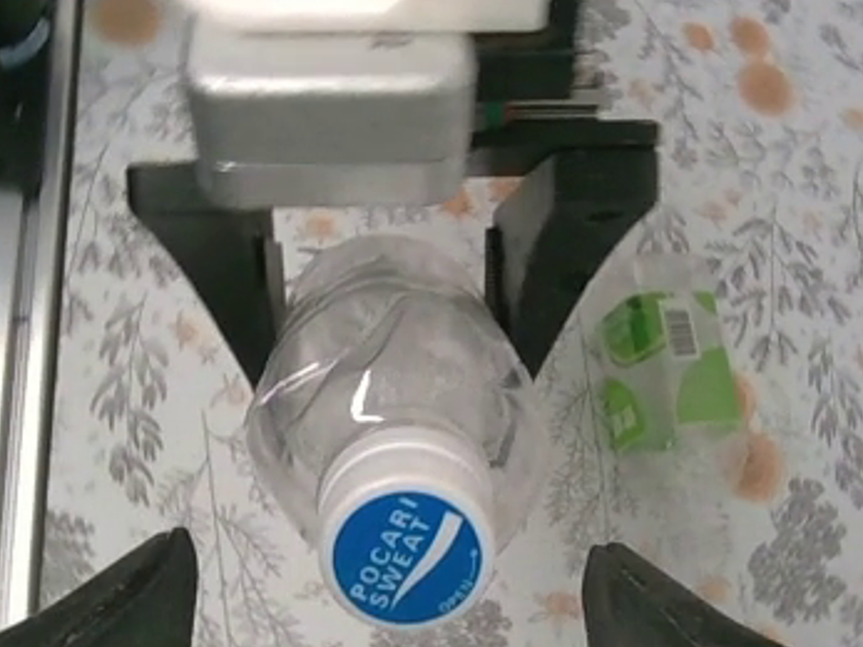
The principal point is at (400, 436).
Input: how far away is the bottle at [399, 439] from the gripper's fingertips in x, y and z? use millimetres and camera axes x right, y down, z forward, measuring from the fingertips.
Output: 2, -19, 17
